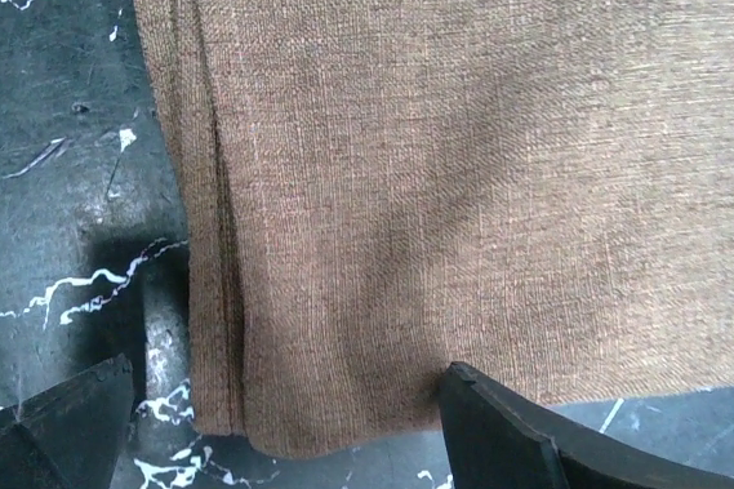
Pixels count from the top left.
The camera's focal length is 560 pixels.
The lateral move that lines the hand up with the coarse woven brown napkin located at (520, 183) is 0.064 meters to the right.
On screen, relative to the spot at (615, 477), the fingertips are higher.
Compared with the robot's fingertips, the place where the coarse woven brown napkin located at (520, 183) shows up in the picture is higher.
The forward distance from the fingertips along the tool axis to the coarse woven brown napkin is 0.037 meters.
